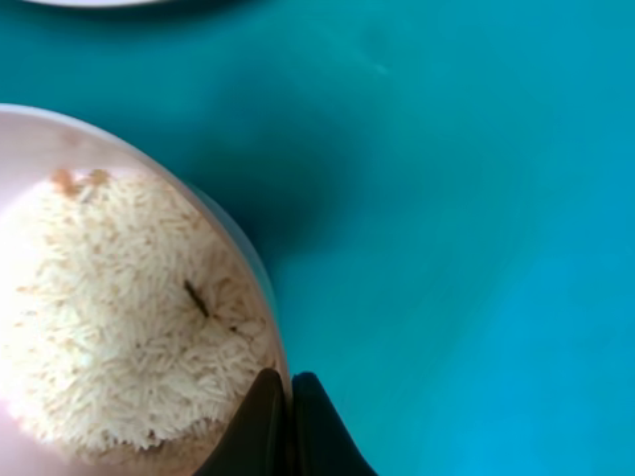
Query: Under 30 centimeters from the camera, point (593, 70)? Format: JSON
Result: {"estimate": true}
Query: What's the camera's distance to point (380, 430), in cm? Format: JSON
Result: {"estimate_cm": 14}
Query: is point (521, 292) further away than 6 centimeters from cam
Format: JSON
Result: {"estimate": true}
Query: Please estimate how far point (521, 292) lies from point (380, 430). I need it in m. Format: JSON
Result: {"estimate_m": 0.06}
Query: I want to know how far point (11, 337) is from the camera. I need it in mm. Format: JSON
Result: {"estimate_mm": 113}
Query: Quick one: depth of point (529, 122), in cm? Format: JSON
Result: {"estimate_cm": 13}
